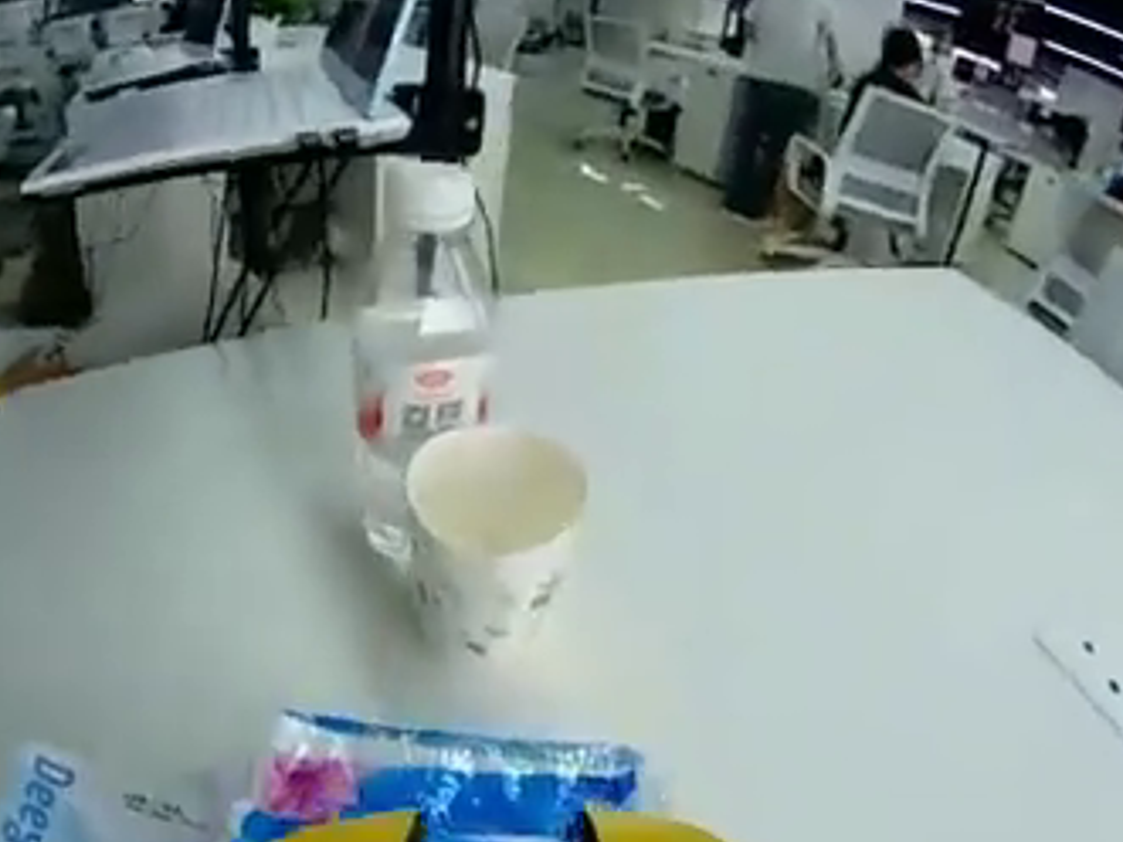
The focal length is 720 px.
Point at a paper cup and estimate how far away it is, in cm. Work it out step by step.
Location: (497, 493)
Opposite edges: (497, 429), (497, 653)
Apparent span = 653 - 429 = 224 px
Physical span ≈ 8.9 cm
Distance from the camera = focal length * physical span / apparent span = 720 * 8.9 / 224 = 28.6 cm
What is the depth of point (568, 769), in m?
0.22
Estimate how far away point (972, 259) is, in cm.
350.5
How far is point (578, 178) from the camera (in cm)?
356.2
